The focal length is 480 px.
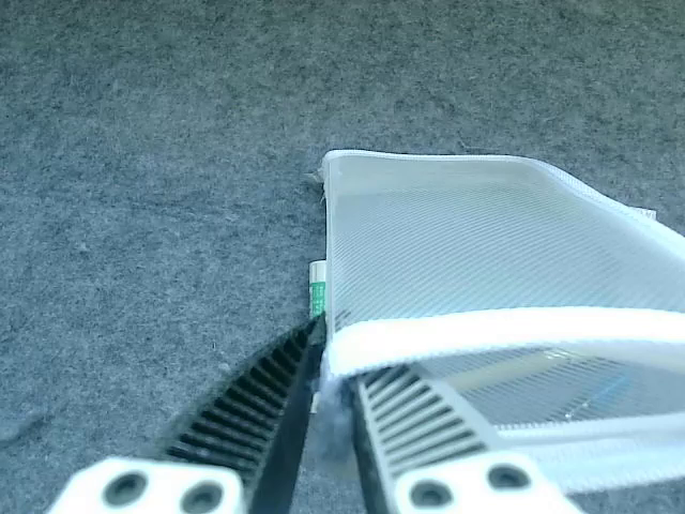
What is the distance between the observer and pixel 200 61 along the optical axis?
1.076ft

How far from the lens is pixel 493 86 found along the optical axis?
0.315m

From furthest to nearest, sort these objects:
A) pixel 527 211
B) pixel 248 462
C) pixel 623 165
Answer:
pixel 623 165 > pixel 527 211 > pixel 248 462

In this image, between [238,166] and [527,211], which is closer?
[527,211]

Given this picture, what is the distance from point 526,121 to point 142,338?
26.9 centimetres

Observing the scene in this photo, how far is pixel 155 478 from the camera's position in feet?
0.241

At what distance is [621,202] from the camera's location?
292 mm

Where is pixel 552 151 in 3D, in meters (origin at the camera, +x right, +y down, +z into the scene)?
(0.131, -0.066, 0.302)

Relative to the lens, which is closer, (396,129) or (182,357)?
(182,357)

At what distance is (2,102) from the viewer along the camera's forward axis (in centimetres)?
32.5

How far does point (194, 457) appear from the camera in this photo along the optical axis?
84 millimetres

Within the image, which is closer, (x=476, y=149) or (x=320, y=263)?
(x=320, y=263)

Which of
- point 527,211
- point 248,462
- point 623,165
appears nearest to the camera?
point 248,462

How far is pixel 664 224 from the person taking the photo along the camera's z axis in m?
0.287

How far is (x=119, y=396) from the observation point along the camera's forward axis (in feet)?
0.895

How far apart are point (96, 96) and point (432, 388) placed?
1.044 feet

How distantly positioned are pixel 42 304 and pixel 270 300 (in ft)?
0.445

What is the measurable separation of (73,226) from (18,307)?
57 millimetres

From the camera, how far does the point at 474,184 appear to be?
0.947 ft

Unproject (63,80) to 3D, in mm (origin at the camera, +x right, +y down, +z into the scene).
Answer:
(-189, -119, 328)

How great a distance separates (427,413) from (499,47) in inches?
11.74

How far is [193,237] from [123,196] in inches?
2.10

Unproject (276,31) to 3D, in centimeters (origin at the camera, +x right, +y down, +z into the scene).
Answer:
(-4.5, -15.4, 33.2)
